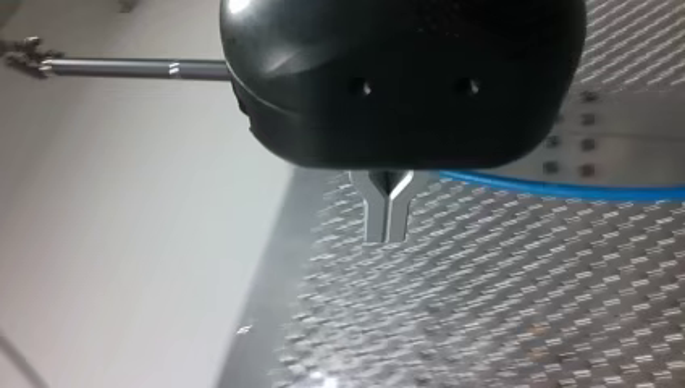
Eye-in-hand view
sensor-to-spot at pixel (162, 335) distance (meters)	1.2
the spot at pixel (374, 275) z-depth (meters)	0.4
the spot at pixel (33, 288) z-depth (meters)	1.4
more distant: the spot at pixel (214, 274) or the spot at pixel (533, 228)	spot at pixel (214, 274)
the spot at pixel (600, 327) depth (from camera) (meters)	0.4
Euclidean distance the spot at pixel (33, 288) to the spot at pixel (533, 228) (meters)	1.5
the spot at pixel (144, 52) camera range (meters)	1.9
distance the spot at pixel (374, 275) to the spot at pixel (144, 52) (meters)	1.8
